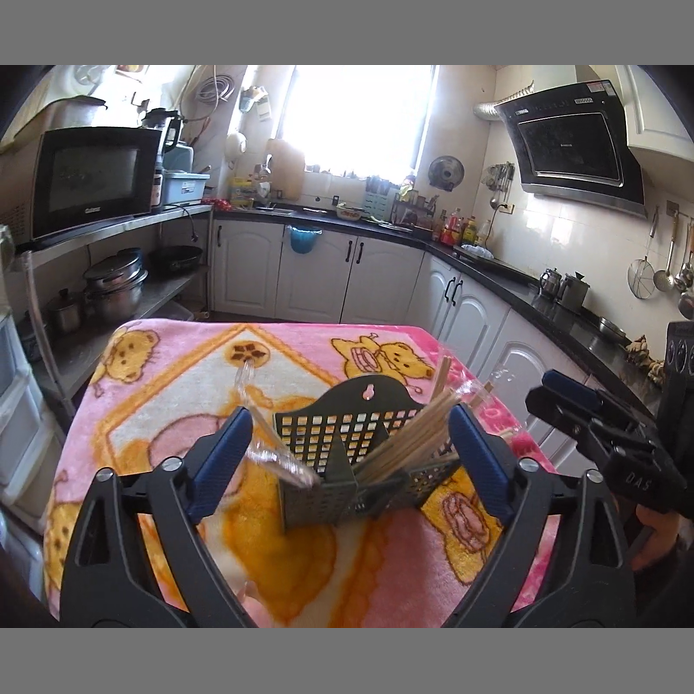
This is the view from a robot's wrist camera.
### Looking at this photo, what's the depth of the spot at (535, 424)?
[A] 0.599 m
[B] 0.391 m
A

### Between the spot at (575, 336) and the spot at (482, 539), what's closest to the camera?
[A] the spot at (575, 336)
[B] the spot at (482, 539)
B

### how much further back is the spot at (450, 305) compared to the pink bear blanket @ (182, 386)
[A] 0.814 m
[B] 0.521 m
A

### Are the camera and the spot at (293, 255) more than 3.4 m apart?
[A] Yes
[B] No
B

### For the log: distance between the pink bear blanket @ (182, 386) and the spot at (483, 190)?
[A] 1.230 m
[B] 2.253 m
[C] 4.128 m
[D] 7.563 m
B

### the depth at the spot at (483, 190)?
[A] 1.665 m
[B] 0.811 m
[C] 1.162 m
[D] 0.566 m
A

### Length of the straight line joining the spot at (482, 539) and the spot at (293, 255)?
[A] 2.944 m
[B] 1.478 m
B

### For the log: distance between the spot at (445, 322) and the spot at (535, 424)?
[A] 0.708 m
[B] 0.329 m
A

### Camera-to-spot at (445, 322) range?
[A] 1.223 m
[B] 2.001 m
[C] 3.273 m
A

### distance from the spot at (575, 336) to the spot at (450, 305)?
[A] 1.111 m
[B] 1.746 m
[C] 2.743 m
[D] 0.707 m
D

